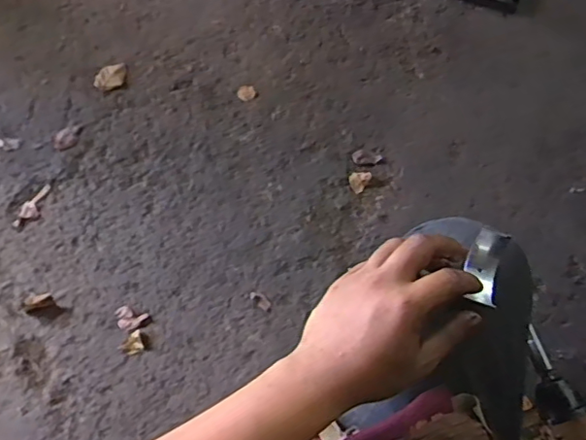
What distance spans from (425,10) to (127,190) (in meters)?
0.772

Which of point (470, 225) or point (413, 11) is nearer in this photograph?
point (470, 225)

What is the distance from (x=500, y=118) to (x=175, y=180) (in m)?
0.653

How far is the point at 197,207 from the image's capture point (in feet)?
3.629

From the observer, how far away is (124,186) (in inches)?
44.55

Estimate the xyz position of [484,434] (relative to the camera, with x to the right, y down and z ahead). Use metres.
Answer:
(0.146, 0.163, 0.424)

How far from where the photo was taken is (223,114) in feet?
3.889

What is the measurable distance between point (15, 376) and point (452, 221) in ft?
2.613

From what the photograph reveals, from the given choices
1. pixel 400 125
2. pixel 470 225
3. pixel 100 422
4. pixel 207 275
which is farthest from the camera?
pixel 400 125

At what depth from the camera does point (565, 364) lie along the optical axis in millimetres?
910

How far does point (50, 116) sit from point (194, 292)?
501 mm

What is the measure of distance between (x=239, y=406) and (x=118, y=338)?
2.225 feet

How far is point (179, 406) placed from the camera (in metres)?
0.942

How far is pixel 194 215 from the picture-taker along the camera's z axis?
109.7cm

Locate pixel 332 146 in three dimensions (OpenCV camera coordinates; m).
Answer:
(0.079, -0.147, 1.129)

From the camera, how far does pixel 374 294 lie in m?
0.389

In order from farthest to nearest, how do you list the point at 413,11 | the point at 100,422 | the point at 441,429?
the point at 413,11
the point at 100,422
the point at 441,429

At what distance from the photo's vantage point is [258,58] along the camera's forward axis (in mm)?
1232

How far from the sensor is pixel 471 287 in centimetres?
41.0

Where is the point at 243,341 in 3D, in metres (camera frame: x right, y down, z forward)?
(-0.080, 0.201, 0.971)

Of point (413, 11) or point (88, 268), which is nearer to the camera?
point (88, 268)

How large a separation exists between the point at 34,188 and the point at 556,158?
1.010 meters

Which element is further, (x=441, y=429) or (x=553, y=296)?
(x=553, y=296)
